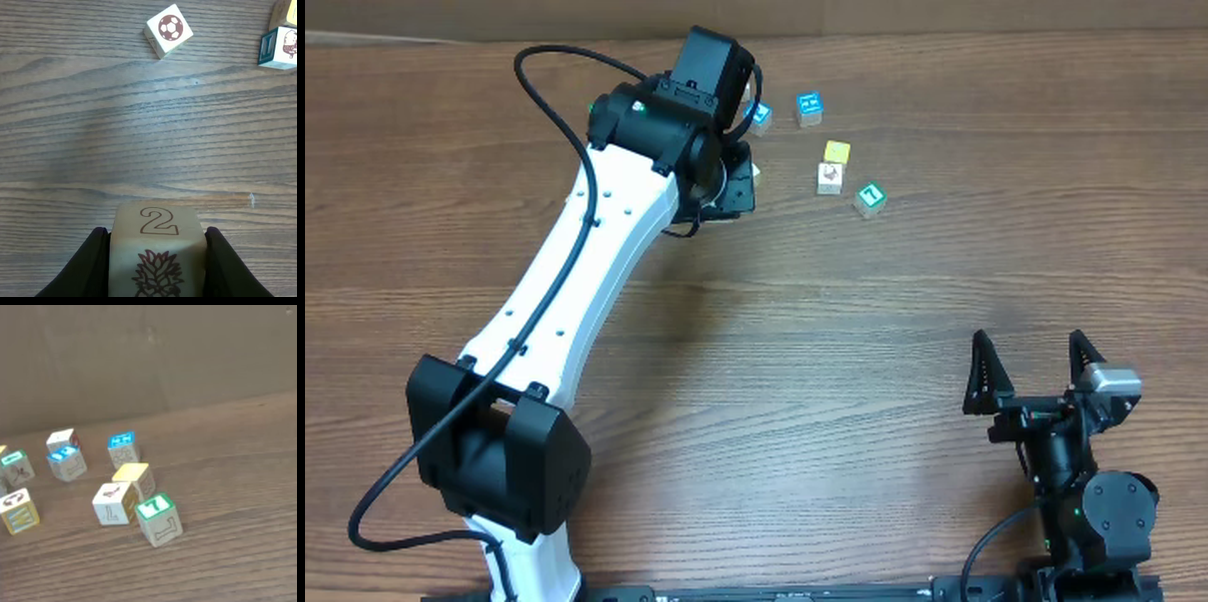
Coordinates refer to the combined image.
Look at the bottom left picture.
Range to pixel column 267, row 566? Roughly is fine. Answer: 34 cm
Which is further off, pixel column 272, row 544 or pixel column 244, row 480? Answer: Pixel column 244, row 480
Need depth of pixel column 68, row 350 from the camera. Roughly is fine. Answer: 65 cm
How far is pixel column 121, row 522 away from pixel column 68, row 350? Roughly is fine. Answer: 31 cm
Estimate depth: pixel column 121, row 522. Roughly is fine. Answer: 44 cm
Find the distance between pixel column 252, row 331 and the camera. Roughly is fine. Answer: 57 cm
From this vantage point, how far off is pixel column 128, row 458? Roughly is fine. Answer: 54 cm
